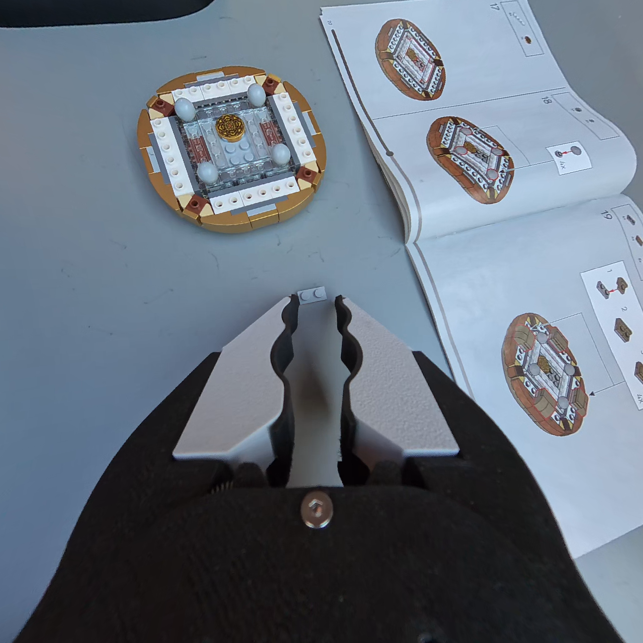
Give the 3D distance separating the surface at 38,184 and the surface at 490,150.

about 27.4 cm

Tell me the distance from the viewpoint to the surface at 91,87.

about 16.7 cm

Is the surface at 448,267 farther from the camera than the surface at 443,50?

no

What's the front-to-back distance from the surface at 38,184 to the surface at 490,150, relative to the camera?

about 2.3 cm

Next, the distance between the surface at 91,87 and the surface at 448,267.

about 24.8 cm

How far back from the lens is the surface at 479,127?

about 18.5 cm

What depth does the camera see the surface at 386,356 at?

about 9.3 cm

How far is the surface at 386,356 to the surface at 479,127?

about 19.3 cm

